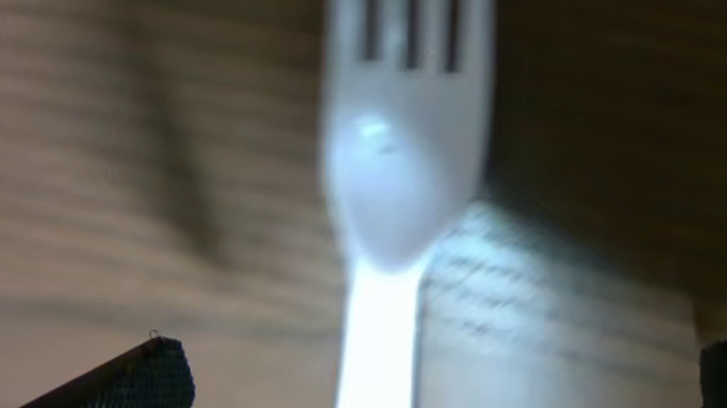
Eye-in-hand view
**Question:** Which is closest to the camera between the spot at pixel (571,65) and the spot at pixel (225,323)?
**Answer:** the spot at pixel (571,65)

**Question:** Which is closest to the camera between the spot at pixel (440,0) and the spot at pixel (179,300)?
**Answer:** the spot at pixel (440,0)

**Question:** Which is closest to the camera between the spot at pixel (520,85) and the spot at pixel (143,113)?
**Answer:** the spot at pixel (520,85)

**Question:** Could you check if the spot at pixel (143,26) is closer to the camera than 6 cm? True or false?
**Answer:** false

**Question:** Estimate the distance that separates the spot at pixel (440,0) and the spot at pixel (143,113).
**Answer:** approximately 5.7 cm

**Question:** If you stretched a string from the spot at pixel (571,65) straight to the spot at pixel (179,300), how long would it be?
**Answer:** approximately 9.3 cm

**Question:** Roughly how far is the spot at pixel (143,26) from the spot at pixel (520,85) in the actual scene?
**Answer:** approximately 6.3 cm

